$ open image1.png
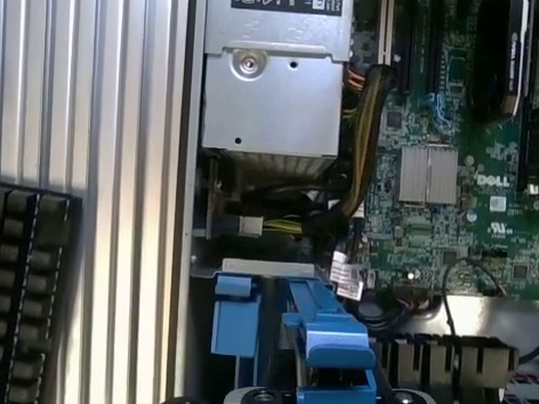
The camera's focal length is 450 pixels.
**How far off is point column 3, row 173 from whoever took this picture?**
38.3 cm

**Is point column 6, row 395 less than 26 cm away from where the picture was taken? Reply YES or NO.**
NO

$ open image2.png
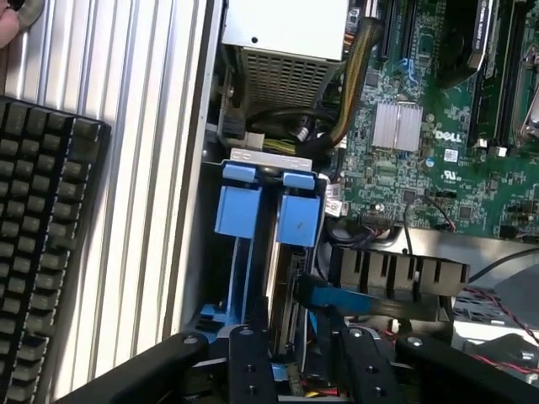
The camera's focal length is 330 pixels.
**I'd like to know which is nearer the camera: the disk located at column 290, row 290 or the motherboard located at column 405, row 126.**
the disk

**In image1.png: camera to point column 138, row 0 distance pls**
38.6 cm

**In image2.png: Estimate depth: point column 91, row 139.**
30.7 cm

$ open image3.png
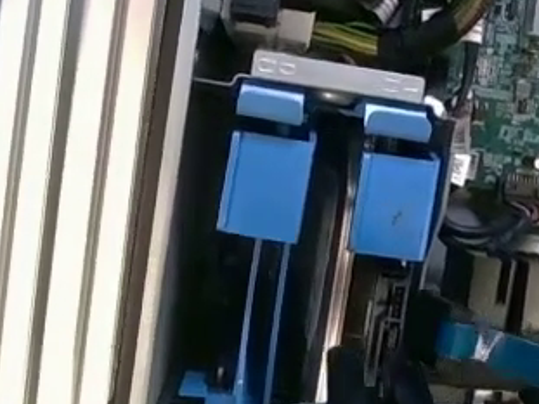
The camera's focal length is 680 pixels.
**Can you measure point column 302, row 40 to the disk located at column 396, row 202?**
7.7 cm

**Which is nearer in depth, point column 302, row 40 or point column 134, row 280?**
point column 134, row 280

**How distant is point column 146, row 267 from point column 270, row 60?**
5.9 cm

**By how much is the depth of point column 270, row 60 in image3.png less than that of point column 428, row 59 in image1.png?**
18.0 cm

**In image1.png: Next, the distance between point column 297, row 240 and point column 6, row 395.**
26.1 cm

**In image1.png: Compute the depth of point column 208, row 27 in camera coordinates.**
20.9 cm

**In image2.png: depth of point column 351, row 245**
30.8 cm

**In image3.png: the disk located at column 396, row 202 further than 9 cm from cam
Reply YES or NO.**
YES

